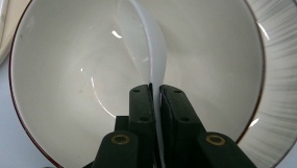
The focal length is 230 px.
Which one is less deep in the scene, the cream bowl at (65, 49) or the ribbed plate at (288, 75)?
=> The cream bowl.
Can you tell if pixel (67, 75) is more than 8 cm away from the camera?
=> Yep.
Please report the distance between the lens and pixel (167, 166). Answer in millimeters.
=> 84 mm.
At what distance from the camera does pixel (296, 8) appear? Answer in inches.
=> 6.3 in.
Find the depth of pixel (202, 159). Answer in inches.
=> 2.6 in.
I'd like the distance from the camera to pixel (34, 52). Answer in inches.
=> 4.5 in.
